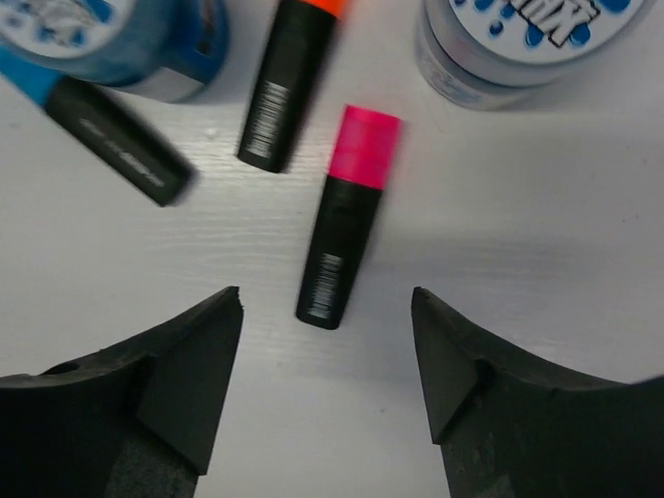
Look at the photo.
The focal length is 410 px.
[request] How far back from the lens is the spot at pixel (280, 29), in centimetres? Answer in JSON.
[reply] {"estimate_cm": 17.2}
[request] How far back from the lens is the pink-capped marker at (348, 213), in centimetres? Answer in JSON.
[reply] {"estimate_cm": 18.4}
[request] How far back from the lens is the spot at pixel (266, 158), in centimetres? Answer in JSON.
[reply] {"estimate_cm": 18.9}
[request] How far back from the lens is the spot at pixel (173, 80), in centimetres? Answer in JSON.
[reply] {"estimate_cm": 17.0}
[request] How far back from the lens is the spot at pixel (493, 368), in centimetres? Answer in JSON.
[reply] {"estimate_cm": 7.6}
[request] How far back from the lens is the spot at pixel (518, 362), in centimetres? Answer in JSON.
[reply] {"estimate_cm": 8.0}
